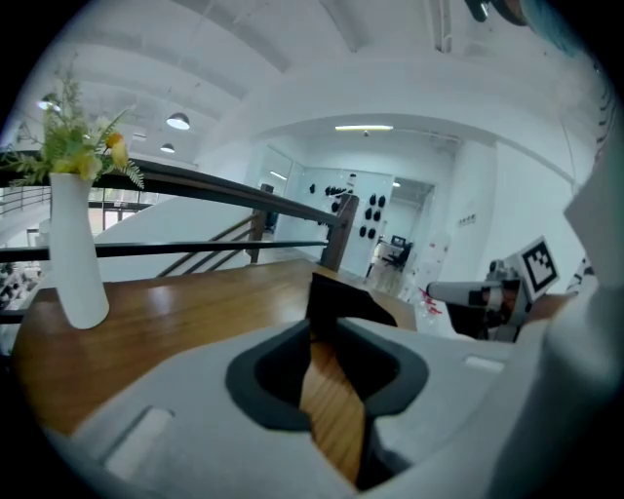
How far is the spot at (363, 165) to the spot at (359, 265) (m)?
Answer: 2.65 meters
camera to the spot at (211, 310) distance pls
In m, please.
Answer: 0.29 meters
Tell me how far into the scene the spot at (335, 181) sits, measured from the camera. In m, please.
Answer: 3.95 meters
What's the depth to the spot at (414, 181) (m)?
Answer: 2.99 meters
Of the spot at (235, 137) and the spot at (229, 261), which has the smaller depth?
Answer: the spot at (229, 261)
Depth estimate for the spot at (359, 265), please. In m, please.
Answer: 3.79 meters
